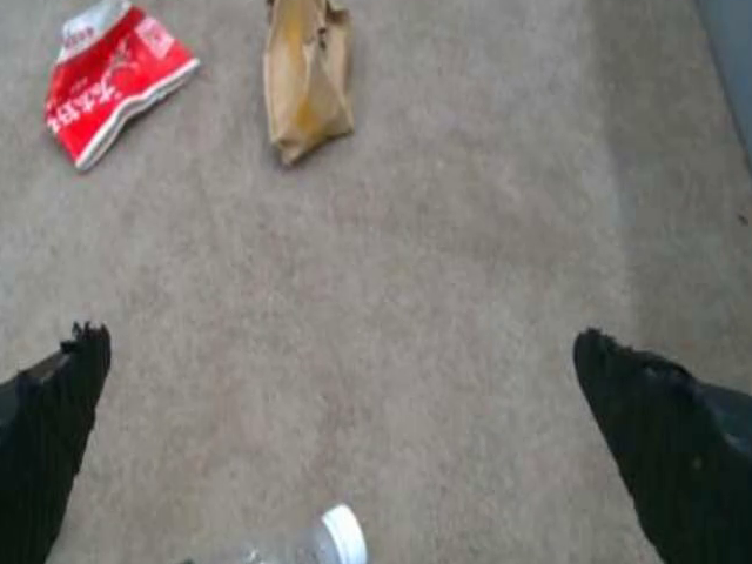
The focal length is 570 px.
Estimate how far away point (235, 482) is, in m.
0.38
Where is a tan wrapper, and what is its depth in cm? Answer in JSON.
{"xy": [306, 66], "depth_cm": 51.4}
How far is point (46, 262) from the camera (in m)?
0.48
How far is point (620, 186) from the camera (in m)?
0.51
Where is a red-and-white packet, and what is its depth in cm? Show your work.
Pixel: (113, 76)
Opposite edges: (46, 124), (159, 22)
Size in pixels = sqrt((159 - 46)**2 + (124 - 22)**2) = 152 px
Actual size ~ 15.0 cm
Depth = focal length * actual size / size in pixels = 570 * 15.0 / 152 = 56.2 cm
